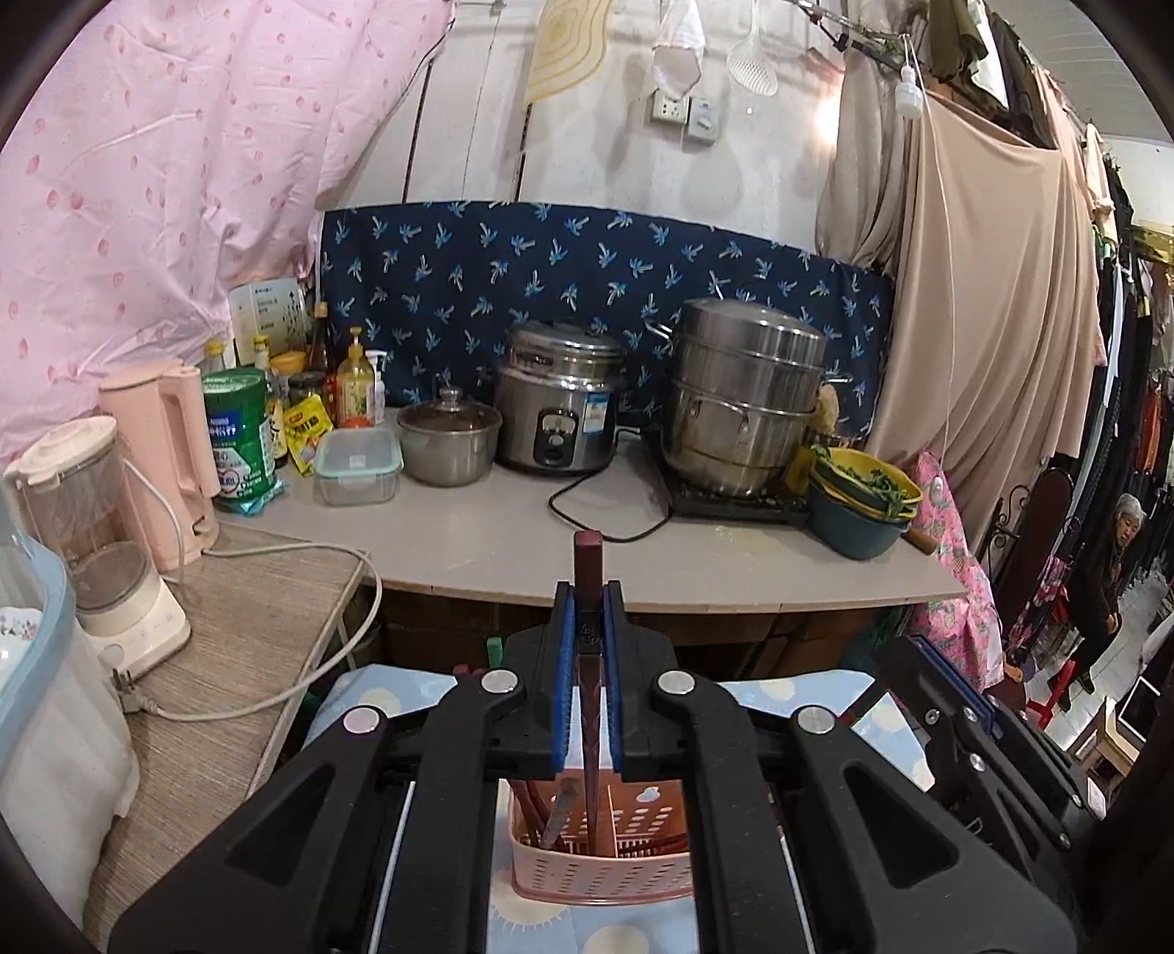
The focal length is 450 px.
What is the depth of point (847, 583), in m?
0.653
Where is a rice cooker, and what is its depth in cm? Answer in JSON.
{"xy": [562, 397], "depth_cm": 76.4}
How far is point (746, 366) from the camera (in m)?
0.669
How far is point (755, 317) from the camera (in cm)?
64.9
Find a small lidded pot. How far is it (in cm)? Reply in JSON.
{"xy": [448, 437], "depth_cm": 71.6}
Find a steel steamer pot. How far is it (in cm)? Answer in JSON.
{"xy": [742, 404], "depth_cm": 69.1}
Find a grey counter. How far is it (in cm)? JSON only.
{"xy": [661, 558], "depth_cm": 65.6}
